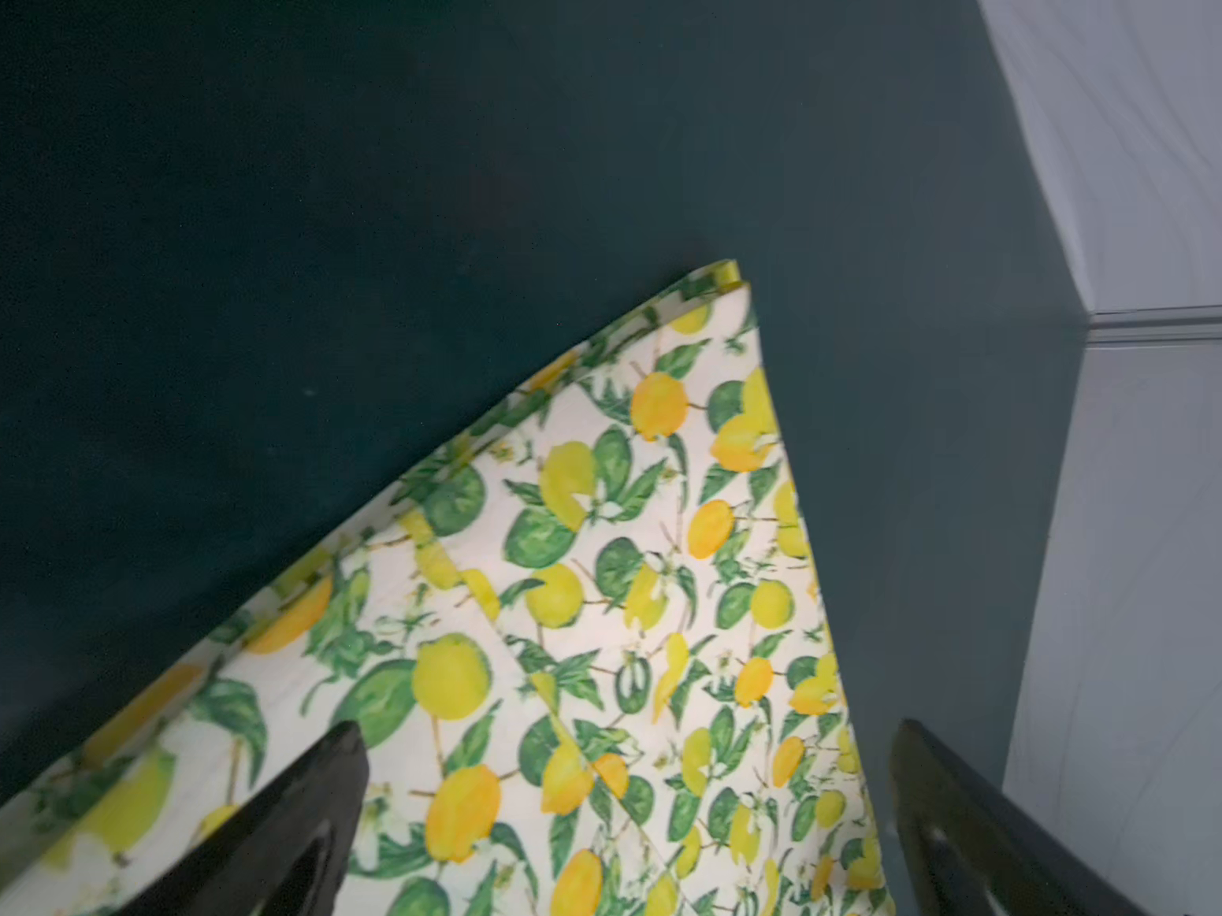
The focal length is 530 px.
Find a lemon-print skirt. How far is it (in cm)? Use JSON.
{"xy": [556, 621], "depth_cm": 16.5}
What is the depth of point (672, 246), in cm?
19.2
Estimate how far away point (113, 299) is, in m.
0.103
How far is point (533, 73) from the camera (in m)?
0.154
